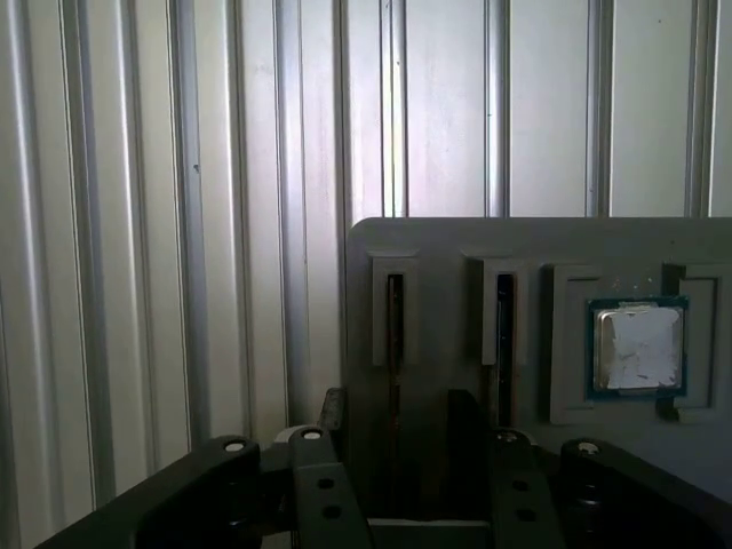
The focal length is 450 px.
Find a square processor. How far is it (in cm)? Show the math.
Position in the image: (636, 345)
Opposite edges: (637, 299), (637, 396)
Size in the image = 396 - 299 = 97 px
True size ≈ 3.5 cm
Distance from the camera = focal length · true size / size in the image = 450 · 3.5 / 97 = 16.2 cm
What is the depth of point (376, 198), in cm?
17.3
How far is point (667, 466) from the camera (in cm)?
17.3
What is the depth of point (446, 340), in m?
0.168
